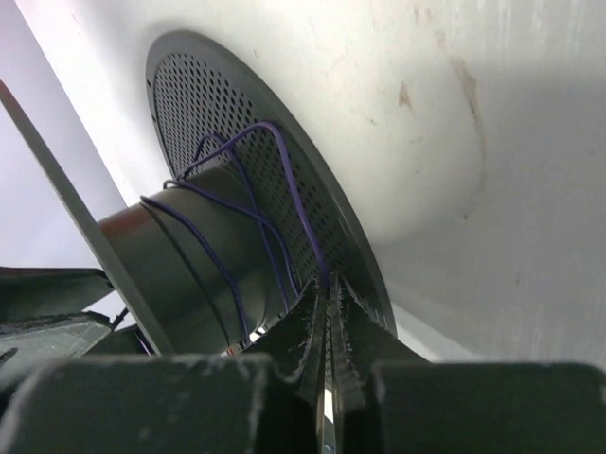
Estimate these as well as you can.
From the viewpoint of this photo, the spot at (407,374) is 3.1 cm away.
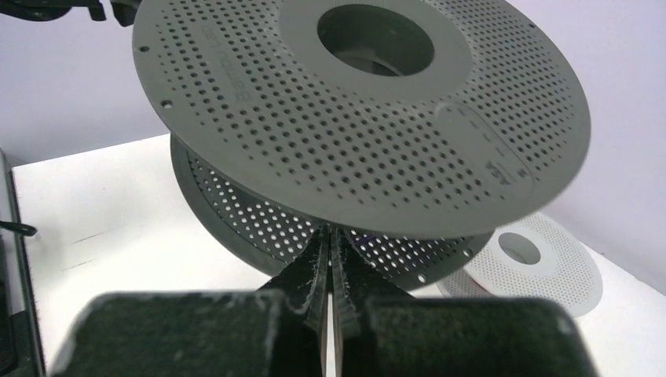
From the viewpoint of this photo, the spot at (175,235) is 46.3 cm away.
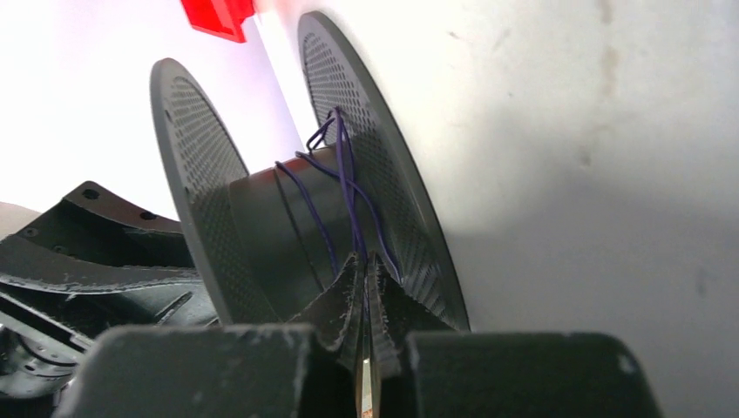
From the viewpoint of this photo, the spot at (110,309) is 19.8 cm away.
